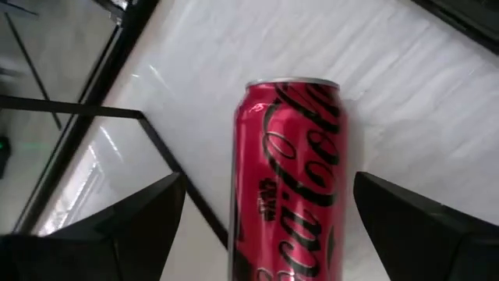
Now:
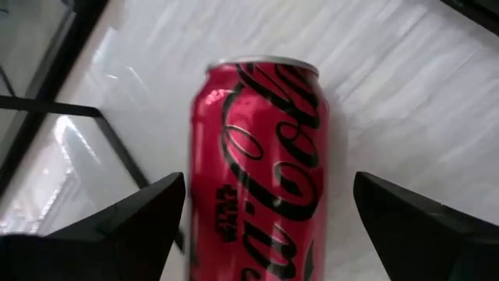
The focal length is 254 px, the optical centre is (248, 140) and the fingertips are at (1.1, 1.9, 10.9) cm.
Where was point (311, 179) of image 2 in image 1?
[333, 174]
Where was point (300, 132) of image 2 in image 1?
[325, 137]
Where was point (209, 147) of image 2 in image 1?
[252, 148]
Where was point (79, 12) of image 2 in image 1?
[126, 26]
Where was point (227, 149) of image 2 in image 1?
[267, 150]
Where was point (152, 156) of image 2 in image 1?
[190, 152]
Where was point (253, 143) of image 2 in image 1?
[289, 146]
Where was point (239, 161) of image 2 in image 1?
[277, 160]
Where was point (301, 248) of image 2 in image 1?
[325, 228]
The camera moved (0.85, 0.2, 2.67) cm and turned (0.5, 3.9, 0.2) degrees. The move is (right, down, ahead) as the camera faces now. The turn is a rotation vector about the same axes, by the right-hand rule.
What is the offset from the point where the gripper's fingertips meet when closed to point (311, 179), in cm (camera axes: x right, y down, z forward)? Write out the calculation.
In image 1: (333, 174)
Lens distortion: small
With the camera's turn undone = (333, 174) rotated by (-0.5, -3.9, -0.2) degrees = (314, 175)
Shift in y = 175 - 179 = -4 px, too small to triangulate
Depth ≈ 9.8 cm
Right of the camera = (x - centre x) · depth / focal length = (311 - 248) · 9.8 / 254 = 2.4 cm
Down from the camera = (y - centre y) · depth / focal length = (179 - 140) · 9.8 / 254 = 1.5 cm
From the fingertips = (right, down, depth) - fingertips = (2.4, 1.5, 9.8) - (1.1, 1.9, 10.9) = (1.3, -0.4, -1.1) cm
Would closing now pinch that exact spot? yes
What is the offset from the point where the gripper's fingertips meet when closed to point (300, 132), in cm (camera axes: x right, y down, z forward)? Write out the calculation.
In image 1: (325, 137)
Lens distortion: small
With the camera's turn undone = (325, 137) rotated by (-0.5, -3.9, -0.2) degrees = (306, 139)
Shift in y = 139 - 132 = 7 px, too small to triangulate
Depth ≈ 9.7 cm
Right of the camera = (x - centre x) · depth / focal length = (300 - 248) · 9.7 / 254 = 2.0 cm
Down from the camera = (y - centre y) · depth / focal length = (132 - 140) · 9.7 / 254 = -0.3 cm
From the fingertips = (right, down, depth) - fingertips = (2.0, -0.3, 9.7) - (1.1, 1.9, 10.9) = (0.9, -2.2, -1.2) cm
Would closing now pinch that exact spot? no
